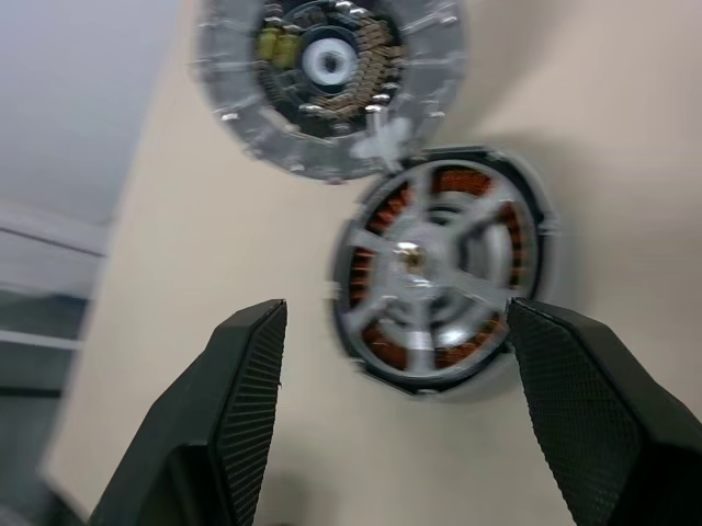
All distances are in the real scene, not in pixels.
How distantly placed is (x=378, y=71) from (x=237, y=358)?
0.406 ft

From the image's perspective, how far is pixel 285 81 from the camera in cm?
16.3

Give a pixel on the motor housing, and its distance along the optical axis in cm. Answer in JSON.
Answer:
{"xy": [543, 236], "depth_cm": 13.1}

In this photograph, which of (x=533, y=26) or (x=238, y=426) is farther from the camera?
(x=533, y=26)

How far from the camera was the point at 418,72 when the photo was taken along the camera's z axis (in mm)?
151

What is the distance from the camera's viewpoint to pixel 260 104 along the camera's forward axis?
168 mm

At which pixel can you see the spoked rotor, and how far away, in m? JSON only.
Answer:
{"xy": [422, 274], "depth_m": 0.158}

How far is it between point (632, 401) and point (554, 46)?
15.9 cm

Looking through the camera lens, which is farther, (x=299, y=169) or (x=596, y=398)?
(x=299, y=169)

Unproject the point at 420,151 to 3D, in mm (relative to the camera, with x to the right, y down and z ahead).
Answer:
(29, -45, 170)

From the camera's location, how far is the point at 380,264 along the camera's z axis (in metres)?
0.175

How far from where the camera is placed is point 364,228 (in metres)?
0.187

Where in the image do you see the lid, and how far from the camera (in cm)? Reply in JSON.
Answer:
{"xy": [328, 81], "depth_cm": 16.1}

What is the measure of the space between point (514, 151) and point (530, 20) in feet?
0.196

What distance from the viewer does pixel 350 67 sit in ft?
0.512

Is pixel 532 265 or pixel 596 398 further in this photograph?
pixel 532 265

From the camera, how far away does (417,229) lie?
166 mm

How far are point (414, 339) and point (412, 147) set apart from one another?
0.074 m

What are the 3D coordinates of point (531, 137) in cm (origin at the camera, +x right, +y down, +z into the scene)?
(7.2, -5.0, 16.8)

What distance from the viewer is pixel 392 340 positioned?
161 mm
